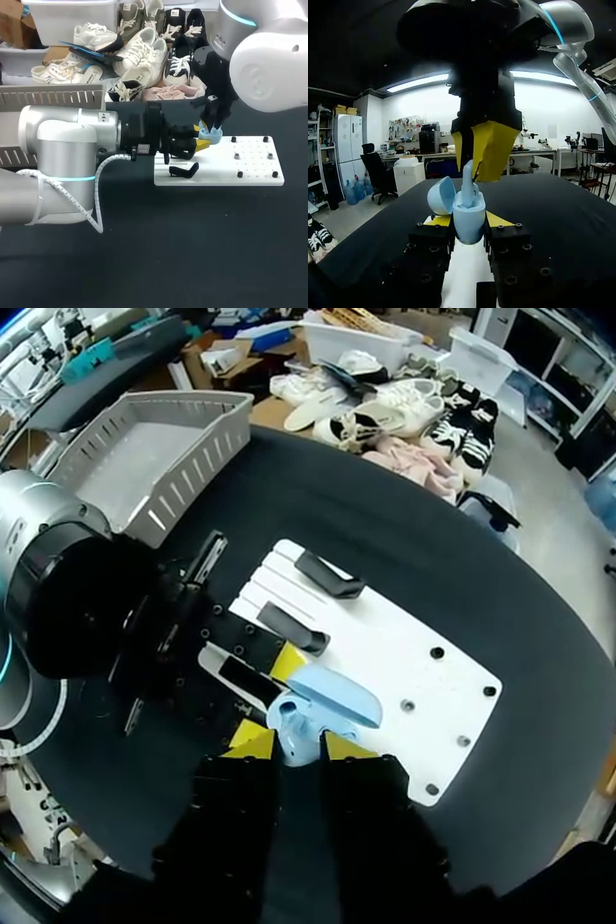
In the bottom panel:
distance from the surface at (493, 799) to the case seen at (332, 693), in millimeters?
About 306 mm.
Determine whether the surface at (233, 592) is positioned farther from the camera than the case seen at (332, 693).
Yes
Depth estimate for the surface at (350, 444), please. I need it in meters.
The camera is 0.586 m from the surface at (350, 444).
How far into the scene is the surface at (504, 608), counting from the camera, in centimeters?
Estimated at 26.8 cm.
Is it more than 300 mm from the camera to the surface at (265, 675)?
No
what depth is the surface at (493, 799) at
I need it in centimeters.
Looks like 21.5 cm.
